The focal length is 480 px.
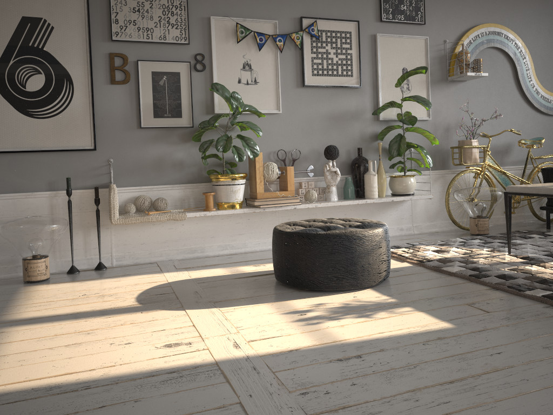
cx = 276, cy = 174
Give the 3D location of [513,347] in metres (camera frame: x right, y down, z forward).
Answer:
(0.90, 0.66, 1.82)

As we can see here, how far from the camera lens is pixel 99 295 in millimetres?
2824

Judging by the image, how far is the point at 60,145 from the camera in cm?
352

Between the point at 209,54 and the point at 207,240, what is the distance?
60.0 inches

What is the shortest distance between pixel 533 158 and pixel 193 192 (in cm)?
345

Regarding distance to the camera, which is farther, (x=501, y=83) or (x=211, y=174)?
(x=501, y=83)

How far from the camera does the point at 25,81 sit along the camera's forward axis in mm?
3434

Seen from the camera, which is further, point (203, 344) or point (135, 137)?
point (135, 137)

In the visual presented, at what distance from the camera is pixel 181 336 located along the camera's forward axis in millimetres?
2087

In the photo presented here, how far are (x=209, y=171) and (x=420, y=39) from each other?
2438mm

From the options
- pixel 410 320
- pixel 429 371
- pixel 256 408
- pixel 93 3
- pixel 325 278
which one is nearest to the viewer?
pixel 256 408

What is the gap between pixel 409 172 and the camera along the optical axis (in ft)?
15.0

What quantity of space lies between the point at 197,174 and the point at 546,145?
151 inches

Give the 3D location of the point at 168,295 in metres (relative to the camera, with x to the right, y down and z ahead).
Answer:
(-0.62, 0.70, 2.75)

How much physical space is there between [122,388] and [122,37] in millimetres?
2788

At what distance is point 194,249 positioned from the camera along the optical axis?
12.7 ft

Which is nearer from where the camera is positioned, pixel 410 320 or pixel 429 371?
pixel 429 371

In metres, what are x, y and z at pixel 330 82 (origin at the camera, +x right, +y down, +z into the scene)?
(0.49, -0.82, 4.27)

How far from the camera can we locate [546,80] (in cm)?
520

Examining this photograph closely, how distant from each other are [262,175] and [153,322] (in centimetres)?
174

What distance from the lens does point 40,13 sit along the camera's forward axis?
11.4 ft

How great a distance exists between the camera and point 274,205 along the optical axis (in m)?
3.78

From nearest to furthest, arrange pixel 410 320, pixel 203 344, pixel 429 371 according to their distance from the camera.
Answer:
pixel 429 371 → pixel 203 344 → pixel 410 320
